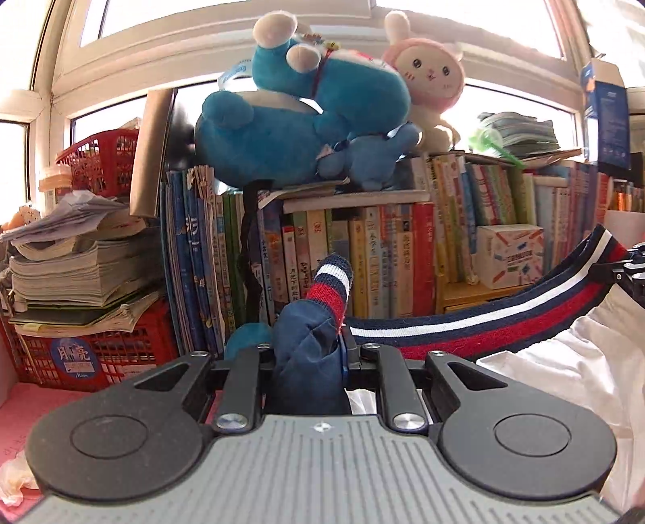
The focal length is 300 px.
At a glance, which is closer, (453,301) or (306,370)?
(306,370)

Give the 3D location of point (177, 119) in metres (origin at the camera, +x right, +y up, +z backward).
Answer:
(-0.177, 0.175, -0.312)

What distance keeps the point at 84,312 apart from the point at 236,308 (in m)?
0.185

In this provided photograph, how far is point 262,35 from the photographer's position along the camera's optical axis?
0.285 m

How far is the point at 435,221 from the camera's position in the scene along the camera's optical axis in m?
0.443

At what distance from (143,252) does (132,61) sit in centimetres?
41.1

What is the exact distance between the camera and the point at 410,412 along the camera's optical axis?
0.063 meters

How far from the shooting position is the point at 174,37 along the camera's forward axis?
39.3 cm

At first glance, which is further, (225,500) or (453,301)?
(453,301)

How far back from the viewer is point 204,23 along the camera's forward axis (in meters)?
0.391

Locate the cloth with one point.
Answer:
[40,403]

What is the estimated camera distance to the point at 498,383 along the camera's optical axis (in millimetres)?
71

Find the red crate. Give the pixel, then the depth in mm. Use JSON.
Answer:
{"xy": [80, 354], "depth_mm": 312}

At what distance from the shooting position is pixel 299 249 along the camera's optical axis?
0.389 m

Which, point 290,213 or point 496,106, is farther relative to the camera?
point 496,106

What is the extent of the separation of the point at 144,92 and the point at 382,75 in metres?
0.444

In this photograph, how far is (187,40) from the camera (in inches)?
15.81

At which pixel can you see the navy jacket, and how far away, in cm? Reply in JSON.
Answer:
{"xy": [311, 342], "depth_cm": 9.9}

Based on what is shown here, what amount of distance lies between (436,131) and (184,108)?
37.7cm

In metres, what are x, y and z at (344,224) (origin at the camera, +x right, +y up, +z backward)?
(0.032, 0.049, -0.407)
